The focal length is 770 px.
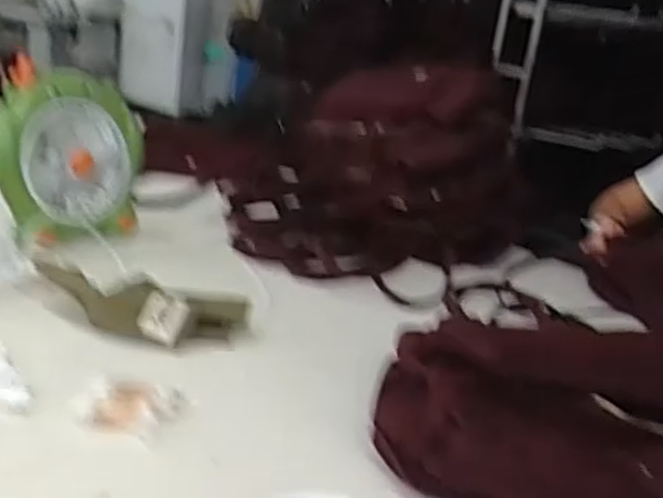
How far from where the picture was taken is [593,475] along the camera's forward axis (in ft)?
2.156

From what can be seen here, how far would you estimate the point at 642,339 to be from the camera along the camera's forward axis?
1009mm

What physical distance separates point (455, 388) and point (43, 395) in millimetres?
420

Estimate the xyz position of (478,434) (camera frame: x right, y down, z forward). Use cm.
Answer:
(13.3, 16.8, 69.5)

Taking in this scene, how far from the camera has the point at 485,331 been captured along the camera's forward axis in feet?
2.468

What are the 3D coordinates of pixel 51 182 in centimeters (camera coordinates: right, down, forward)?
(-44.0, -10.4, 123.9)

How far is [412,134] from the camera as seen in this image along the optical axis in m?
1.366

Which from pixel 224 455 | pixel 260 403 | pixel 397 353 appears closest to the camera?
pixel 224 455

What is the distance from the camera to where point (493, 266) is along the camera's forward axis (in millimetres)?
1328

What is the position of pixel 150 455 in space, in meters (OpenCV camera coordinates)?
(-0.170, 0.194, 0.737)

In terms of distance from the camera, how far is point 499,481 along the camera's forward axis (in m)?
0.658

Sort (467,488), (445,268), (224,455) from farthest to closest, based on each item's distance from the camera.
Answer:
1. (445,268)
2. (224,455)
3. (467,488)

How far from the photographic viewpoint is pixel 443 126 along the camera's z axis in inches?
53.60

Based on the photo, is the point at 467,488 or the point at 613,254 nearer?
the point at 467,488

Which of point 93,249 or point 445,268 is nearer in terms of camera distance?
point 93,249

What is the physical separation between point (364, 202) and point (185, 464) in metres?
0.706

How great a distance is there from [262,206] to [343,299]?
489 mm

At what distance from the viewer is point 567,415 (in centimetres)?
71.1

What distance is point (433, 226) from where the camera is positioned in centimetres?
133.9

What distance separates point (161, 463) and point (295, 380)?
184 millimetres

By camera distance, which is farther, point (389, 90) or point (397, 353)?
point (389, 90)

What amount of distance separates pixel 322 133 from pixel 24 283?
61.9cm

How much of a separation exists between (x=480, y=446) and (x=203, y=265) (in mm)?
681
